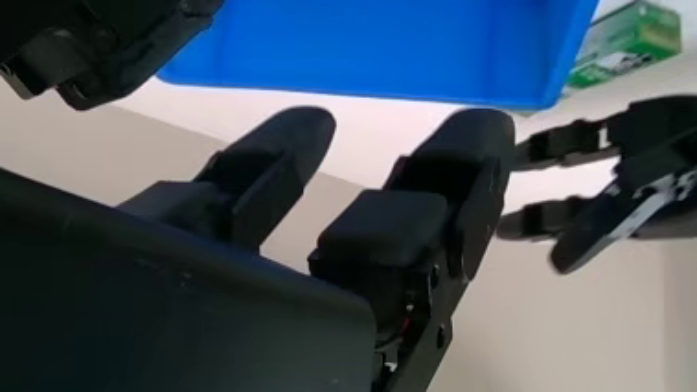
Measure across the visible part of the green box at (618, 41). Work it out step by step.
Actual size ≈ 3.8 cm
Edges: (608, 15), (630, 71)
Apparent size = √((630 - 608)² + (71 - 15)²) = 60 px
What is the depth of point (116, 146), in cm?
76.3
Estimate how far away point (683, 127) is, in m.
0.394
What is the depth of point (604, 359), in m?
1.107
